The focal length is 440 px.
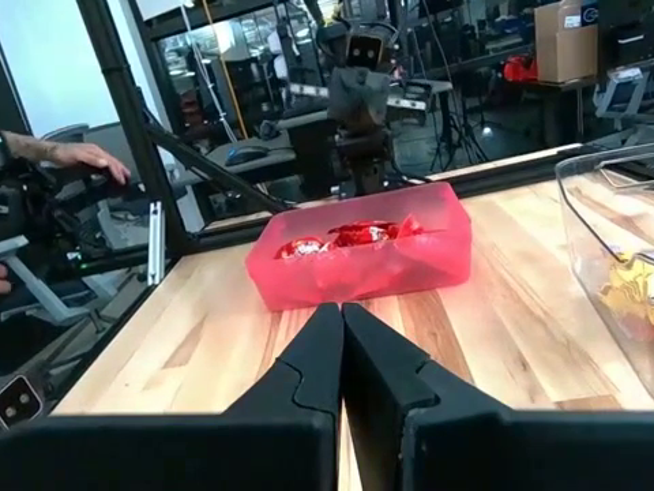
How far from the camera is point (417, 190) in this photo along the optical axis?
0.624m

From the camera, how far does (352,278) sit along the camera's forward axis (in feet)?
1.614

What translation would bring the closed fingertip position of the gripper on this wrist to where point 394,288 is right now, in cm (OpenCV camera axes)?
(6.9, 2.9, 38.4)

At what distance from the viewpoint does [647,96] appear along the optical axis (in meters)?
3.162

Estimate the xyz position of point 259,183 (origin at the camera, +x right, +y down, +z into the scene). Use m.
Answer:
(-0.190, -0.174, 1.234)

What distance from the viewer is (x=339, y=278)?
0.493m

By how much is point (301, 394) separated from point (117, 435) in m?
0.032

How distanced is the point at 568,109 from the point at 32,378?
12.631 feet

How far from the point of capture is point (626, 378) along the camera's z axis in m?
0.319

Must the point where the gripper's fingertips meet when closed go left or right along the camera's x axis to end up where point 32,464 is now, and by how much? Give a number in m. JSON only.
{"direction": "left", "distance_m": 0.028}

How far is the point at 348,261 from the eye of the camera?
0.483 meters

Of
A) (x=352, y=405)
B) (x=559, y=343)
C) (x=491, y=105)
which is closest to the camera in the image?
(x=352, y=405)

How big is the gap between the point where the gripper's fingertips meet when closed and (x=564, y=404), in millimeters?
270

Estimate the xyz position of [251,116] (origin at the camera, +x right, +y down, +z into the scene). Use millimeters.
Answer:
(-606, -1027, 3494)

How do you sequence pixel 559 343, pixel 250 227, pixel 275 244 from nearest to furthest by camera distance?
pixel 559 343, pixel 275 244, pixel 250 227

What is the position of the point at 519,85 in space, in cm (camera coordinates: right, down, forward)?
(116.1, -96.8, 272.0)

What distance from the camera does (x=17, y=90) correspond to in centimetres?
225.9

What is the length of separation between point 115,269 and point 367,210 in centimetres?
49.9

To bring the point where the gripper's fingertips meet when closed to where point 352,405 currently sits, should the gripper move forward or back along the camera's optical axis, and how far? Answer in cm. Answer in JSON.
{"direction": "back", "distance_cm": 2.0}

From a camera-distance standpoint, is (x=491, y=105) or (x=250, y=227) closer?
(x=250, y=227)

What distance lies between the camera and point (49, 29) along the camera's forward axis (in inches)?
97.19

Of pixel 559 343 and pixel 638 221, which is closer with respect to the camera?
pixel 559 343

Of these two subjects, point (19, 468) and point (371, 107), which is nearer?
point (19, 468)

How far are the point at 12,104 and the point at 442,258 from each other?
2594 millimetres

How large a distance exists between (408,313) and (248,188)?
0.400 m

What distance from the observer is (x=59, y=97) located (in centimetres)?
249.3

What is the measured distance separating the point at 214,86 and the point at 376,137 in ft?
10.243
